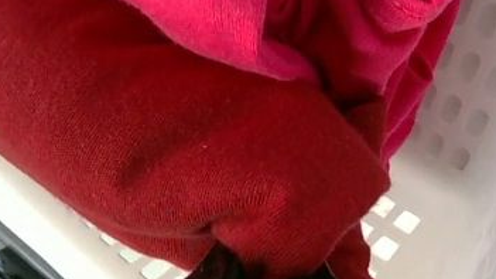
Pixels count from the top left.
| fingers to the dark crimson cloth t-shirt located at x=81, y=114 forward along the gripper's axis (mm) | 7 |
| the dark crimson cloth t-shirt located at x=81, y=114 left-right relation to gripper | left |
